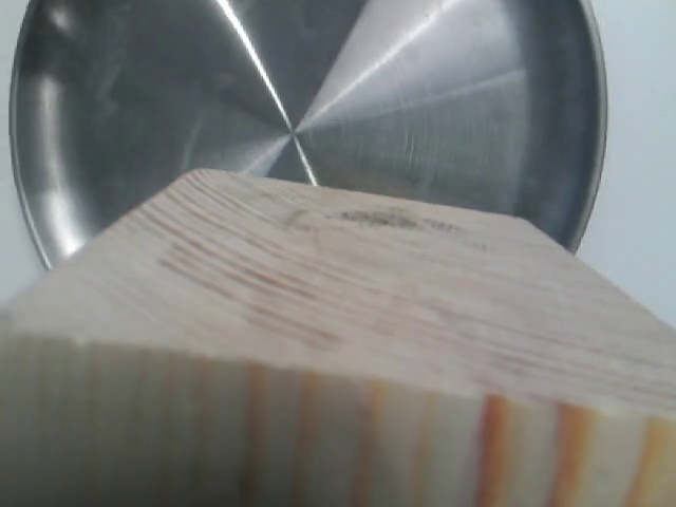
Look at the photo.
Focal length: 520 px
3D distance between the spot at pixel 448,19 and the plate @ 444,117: 40 mm
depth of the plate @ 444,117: 221 mm
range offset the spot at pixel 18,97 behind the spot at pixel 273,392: 199 mm
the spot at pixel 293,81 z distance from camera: 230 mm
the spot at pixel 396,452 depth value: 51 mm
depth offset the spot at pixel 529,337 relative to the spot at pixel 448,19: -153 mm
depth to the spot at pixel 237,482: 49 mm
